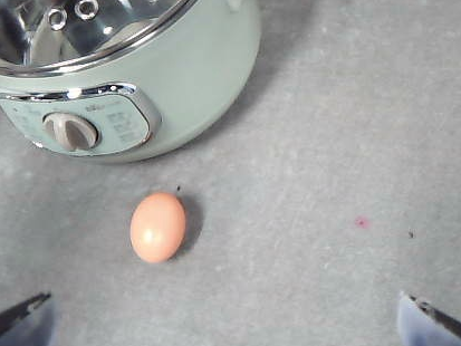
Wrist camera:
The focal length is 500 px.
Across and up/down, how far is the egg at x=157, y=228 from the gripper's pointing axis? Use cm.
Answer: Aligning the claw with the egg at x=157, y=228 in the gripper frame takes 6.1 cm to the left and 8.0 cm down.
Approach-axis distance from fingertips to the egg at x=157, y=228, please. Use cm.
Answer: Measured along the approach axis, the fingertips are short of the egg at x=157, y=228 by 23.8 cm.
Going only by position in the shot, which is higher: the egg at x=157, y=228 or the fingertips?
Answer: In the shot, the egg at x=157, y=228 appears higher than the fingertips.
